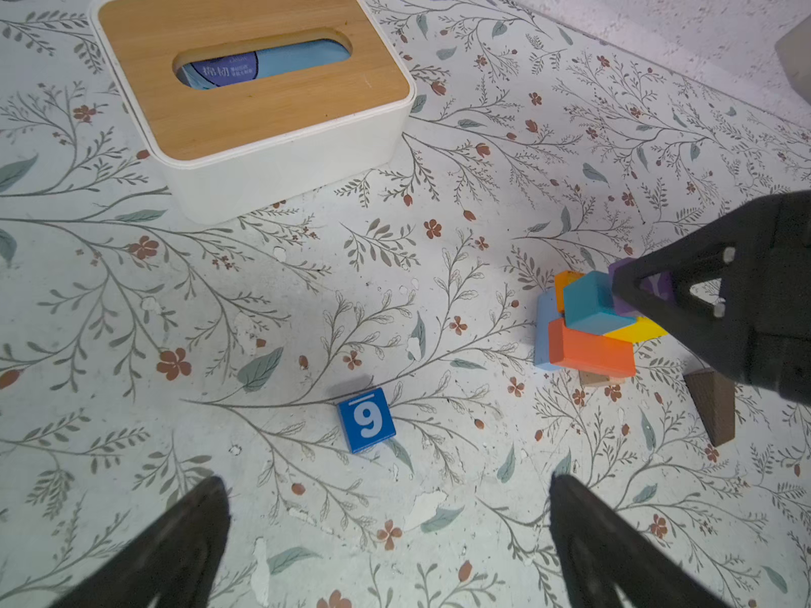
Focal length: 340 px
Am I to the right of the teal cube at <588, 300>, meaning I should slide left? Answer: nope
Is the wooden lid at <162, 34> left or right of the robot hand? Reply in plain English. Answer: Aligning the TCP with the wooden lid at <162, 34> requires a shift to the left.
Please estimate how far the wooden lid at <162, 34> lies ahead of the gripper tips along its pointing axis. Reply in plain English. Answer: To be level with the wooden lid at <162, 34>, the gripper must still advance 7.6in.
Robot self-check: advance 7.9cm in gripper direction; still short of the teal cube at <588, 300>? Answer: yep
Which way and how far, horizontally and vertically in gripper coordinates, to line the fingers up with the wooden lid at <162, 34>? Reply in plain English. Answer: Aligning the claw with the wooden lid at <162, 34> in the gripper's frame takes 5.4in left and 5.1in up.
